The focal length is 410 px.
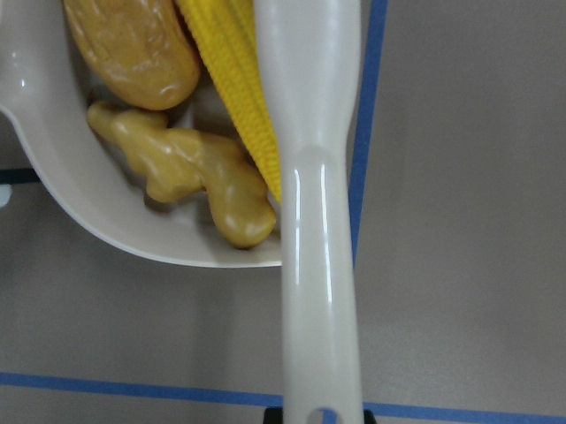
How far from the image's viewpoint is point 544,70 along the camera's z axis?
25.7cm

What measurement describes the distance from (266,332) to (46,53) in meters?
0.22

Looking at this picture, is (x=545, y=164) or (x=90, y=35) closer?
(x=90, y=35)

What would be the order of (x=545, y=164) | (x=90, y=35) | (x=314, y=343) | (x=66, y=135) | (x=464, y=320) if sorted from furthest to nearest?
1. (x=464, y=320)
2. (x=545, y=164)
3. (x=66, y=135)
4. (x=90, y=35)
5. (x=314, y=343)

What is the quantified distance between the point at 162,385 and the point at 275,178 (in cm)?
18.8

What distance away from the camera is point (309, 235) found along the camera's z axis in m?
0.14

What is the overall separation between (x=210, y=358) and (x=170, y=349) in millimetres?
30

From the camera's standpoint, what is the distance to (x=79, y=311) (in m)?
0.29

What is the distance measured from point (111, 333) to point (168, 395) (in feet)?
0.20

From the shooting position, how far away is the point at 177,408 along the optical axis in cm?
30.6

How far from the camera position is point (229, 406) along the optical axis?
1.000ft

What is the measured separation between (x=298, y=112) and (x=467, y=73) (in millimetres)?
169

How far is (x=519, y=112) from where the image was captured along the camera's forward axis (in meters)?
0.26

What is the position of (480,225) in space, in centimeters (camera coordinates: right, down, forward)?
(13.3, 1.0, 27.6)

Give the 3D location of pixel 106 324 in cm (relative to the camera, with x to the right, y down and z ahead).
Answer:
(-12.9, 8.3, 29.6)

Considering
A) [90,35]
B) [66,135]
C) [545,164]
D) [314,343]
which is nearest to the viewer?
[314,343]

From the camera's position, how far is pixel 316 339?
12.9 centimetres

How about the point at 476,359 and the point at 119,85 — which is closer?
the point at 119,85

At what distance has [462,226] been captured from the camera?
0.28 metres

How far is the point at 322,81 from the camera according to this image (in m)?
0.14

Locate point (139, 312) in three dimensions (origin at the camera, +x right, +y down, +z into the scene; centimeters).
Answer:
(-10.4, 7.3, 29.4)

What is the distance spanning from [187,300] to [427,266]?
0.17 metres

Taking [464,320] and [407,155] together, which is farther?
[464,320]
